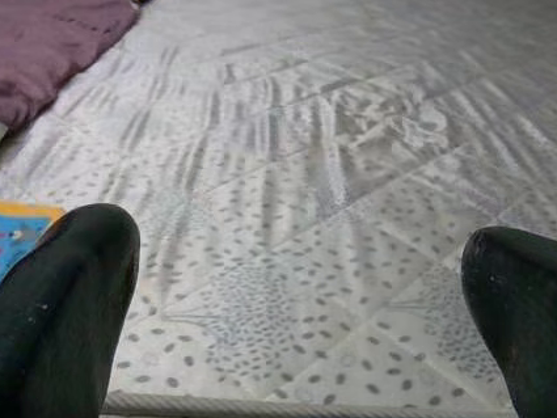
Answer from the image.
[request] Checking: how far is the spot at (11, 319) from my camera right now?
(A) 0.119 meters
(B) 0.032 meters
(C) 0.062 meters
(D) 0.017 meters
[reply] (C) 0.062 meters
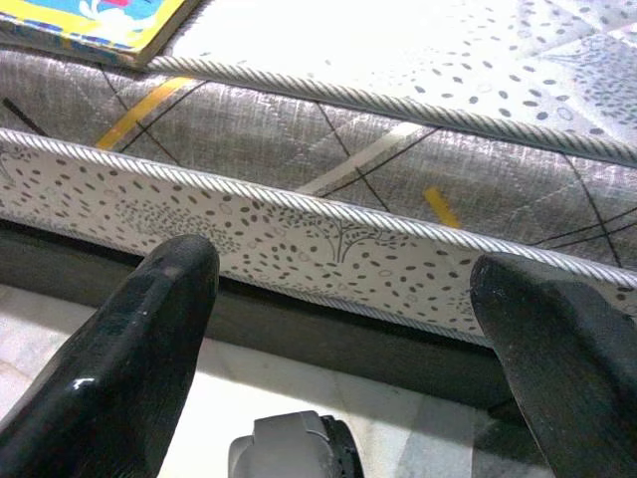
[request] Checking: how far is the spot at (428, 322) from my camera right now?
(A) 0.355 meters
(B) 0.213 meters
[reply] (A) 0.355 meters
